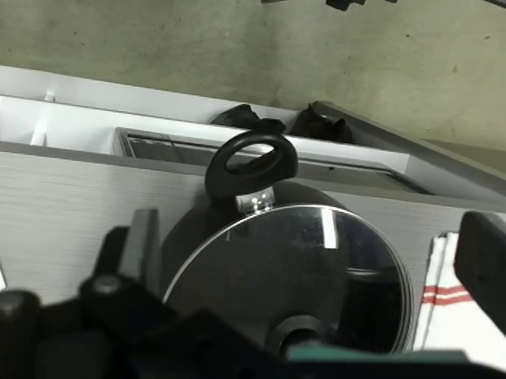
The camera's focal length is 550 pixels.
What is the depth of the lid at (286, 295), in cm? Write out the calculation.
Actual size: about 13.5 cm
Edge pixels: (284, 206), (288, 346)
Size in pixels = sqrt((288 - 284)^2 + (346 - 206)^2) = 140 px
Depth = focal length * actual size / size in pixels = 550 * 13.5 / 140 = 53.0 cm
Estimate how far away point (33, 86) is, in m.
1.33
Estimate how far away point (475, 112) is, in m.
1.85
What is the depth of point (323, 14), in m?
1.64
